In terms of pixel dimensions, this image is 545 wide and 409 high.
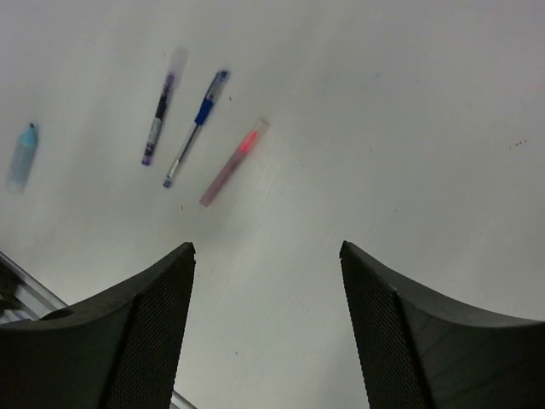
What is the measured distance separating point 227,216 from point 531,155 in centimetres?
29.7

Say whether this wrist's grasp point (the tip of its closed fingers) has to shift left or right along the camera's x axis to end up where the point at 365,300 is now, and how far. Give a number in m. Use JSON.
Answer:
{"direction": "right", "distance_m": 0.034}

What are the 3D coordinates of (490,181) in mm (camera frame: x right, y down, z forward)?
(200, -22, 300)

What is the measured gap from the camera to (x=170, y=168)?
0.395 meters

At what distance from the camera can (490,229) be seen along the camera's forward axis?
0.989 ft

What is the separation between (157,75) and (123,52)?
6.0cm

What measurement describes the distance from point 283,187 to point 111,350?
29.3cm

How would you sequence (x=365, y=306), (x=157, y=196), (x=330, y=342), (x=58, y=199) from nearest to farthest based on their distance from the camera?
(x=365, y=306)
(x=330, y=342)
(x=157, y=196)
(x=58, y=199)

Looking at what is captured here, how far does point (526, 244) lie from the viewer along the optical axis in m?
0.293

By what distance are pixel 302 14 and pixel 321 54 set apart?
0.048 m

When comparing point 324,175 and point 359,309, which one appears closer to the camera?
point 359,309

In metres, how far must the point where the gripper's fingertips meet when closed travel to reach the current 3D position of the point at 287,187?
0.212

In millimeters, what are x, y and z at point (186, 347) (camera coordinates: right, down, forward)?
(-103, 172, 402)

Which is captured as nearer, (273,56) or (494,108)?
(494,108)

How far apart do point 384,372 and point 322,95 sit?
295mm

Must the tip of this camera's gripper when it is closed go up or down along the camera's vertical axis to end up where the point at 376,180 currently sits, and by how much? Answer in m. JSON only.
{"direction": "up", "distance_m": 0.046}

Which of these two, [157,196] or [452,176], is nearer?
[452,176]

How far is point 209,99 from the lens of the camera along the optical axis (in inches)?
14.68

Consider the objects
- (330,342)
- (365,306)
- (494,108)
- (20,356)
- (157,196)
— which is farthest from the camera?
(157,196)

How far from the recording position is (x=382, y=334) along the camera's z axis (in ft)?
0.313

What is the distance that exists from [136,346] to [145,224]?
0.348m

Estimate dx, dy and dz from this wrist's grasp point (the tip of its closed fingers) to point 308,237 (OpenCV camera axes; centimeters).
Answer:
(4.2, 1.3, 20.2)

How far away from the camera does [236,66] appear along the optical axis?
1.206 ft

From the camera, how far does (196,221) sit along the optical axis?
39.0 cm

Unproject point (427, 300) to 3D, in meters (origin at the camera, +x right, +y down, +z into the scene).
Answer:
(0.040, 0.025, 0.086)

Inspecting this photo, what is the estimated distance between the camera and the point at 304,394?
360mm

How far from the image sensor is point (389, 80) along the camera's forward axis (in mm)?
322
